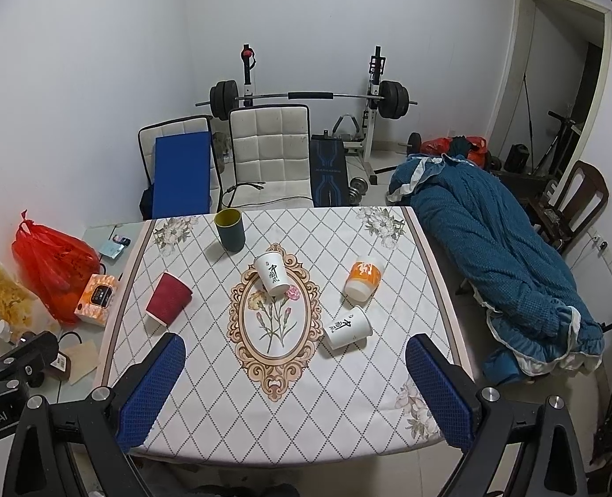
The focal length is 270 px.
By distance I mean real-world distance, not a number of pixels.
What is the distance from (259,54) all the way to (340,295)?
6.470ft

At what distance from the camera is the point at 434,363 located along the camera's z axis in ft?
0.281

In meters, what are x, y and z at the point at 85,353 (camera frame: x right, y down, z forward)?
(-0.569, 0.268, 0.494)

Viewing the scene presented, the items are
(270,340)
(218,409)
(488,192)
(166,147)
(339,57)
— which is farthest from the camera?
(339,57)

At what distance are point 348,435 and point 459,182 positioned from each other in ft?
5.337

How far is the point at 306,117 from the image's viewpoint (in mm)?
1215

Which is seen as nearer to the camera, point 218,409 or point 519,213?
point 218,409

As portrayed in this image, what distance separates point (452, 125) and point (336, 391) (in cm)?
273.3

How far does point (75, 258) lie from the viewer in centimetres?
55.8

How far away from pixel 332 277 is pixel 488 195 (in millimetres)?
1390

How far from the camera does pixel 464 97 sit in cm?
200.3

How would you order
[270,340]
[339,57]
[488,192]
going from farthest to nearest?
[339,57], [488,192], [270,340]

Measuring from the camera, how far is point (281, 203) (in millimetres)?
1324

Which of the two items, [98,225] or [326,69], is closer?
[98,225]

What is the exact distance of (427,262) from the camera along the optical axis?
2.334ft

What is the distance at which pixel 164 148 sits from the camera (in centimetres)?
116.4

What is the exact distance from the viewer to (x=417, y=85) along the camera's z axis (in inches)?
77.03

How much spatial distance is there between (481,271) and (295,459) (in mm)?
1173

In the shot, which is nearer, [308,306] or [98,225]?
[308,306]

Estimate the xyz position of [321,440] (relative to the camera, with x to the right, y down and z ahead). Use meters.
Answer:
(0.033, 0.361, 0.425)

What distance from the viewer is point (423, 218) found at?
156.9 centimetres

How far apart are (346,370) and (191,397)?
32.7 cm

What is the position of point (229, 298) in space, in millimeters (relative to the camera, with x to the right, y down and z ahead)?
(-182, 119, 629)
